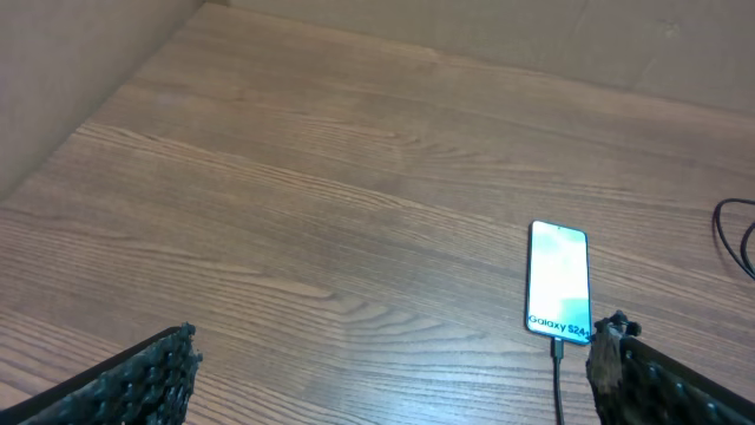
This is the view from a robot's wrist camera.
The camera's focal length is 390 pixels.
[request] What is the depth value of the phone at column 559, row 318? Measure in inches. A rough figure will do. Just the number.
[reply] 18
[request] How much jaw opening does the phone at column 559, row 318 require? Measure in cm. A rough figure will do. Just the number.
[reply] 8
